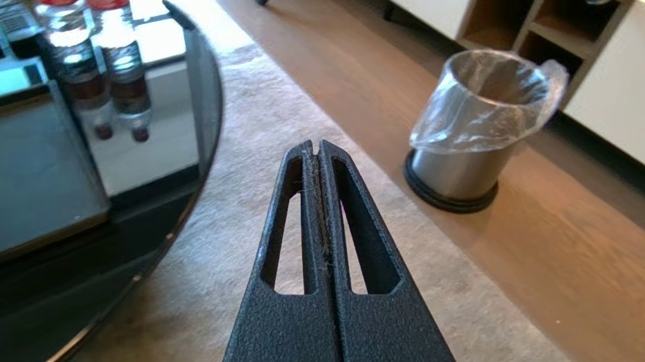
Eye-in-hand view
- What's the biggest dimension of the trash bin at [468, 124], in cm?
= 36.6
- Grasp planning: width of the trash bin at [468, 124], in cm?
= 18.3
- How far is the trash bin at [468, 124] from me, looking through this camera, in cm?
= 86.3
